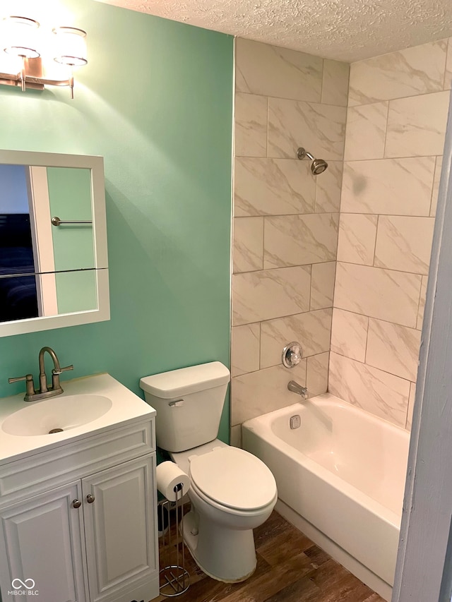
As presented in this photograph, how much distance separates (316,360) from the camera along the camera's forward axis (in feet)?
9.89

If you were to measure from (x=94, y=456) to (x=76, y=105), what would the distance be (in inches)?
54.7

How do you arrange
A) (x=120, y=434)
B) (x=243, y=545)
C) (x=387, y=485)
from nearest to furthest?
(x=120, y=434) < (x=243, y=545) < (x=387, y=485)

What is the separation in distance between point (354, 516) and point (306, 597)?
404 mm

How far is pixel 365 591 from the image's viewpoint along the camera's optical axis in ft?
6.89

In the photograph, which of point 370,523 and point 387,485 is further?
point 387,485

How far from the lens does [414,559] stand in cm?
64

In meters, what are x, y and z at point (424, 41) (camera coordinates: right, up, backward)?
(0.97, 1.26, -2.27)

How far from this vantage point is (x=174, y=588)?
209 cm

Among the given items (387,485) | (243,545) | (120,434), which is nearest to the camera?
(120,434)

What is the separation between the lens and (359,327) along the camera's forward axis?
2.85 meters

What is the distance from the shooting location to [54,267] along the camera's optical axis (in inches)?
73.9

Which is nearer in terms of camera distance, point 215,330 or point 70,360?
point 70,360

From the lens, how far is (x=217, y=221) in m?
2.40

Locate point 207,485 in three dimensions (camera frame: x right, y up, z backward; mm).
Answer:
(-79, -813, -2049)

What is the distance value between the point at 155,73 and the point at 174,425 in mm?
1631

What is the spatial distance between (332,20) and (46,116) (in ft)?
4.14

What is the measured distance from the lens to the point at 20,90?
1763 millimetres

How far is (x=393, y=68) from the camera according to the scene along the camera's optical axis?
246 cm

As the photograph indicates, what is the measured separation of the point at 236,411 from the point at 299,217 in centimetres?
118

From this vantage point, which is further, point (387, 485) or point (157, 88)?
point (387, 485)

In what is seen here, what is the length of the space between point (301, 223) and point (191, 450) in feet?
4.59

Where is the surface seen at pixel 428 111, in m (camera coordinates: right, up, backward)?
(1.02, 0.95, -2.34)
